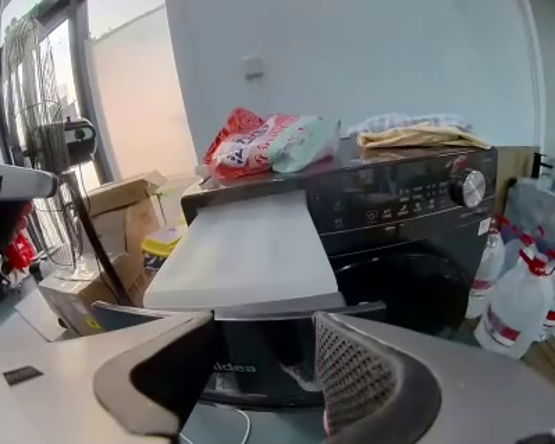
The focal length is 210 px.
- I'm wondering how far the folded cloth at (x=413, y=132) is from the dark washing machine at (x=419, y=209). Report lengths in cm. Digits only.
= 16.2
- I'm wondering how far the spot at (x=434, y=84) is from the spot at (x=113, y=198). Report lengths in cm. Digits only.
= 188.9
- I'm wondering how far the spot at (x=294, y=78) is from the spot at (x=260, y=205). Report lengths in cm. Digits only.
= 85.1
